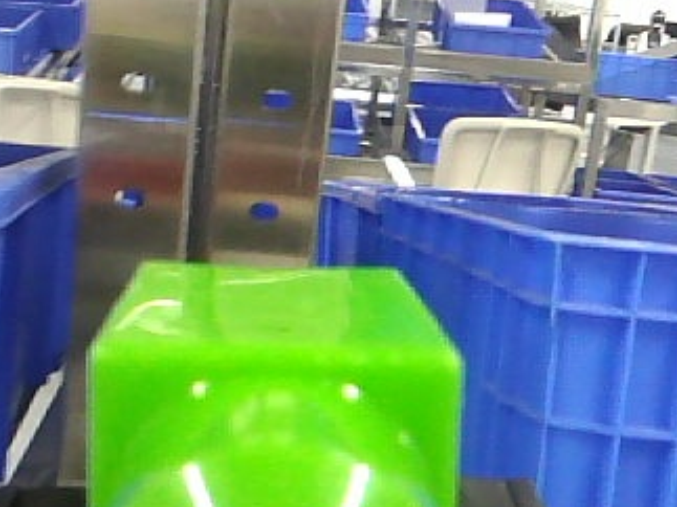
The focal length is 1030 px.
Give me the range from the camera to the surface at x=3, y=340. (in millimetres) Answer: Approx. 391 mm
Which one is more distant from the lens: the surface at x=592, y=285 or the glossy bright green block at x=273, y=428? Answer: The surface at x=592, y=285
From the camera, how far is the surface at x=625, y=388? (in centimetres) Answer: Approx. 42.8 cm
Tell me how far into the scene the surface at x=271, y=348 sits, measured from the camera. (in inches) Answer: Approx. 3.5 in
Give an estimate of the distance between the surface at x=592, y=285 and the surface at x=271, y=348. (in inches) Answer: Approx. 13.6 in
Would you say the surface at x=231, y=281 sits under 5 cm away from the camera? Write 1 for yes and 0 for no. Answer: 0
